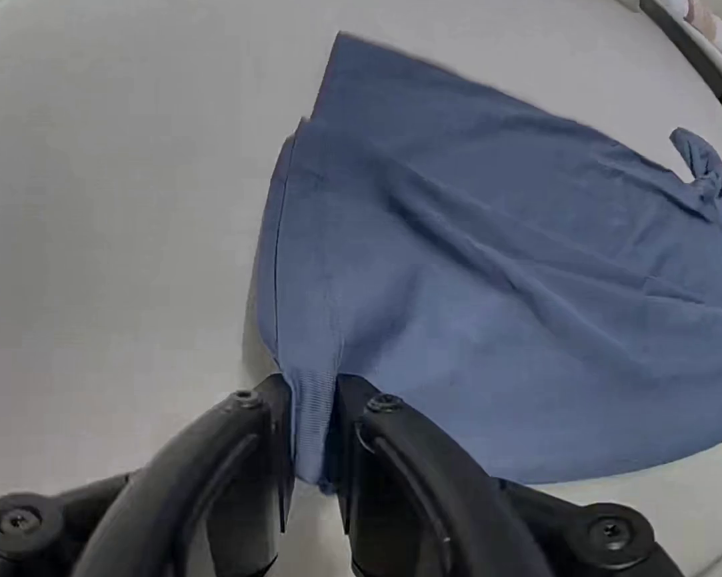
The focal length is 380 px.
Input: Say how far the surface at (273,96) is from the surface at (568,114). Measure in cm. Reply in plain English.
Output: The surface at (273,96) and the surface at (568,114) sit about 27.5 cm from each other.
Input: From where this photo was taken, how far away is the surface at (110,260) in cm? Reply in plain English.
Output: The surface at (110,260) lies at roughly 15.8 cm from the camera.
Input: distance camera the surface at (70,380)
Measure in cm. Reply in plain English.
Output: The distance from the camera to the surface at (70,380) is 13.5 cm.
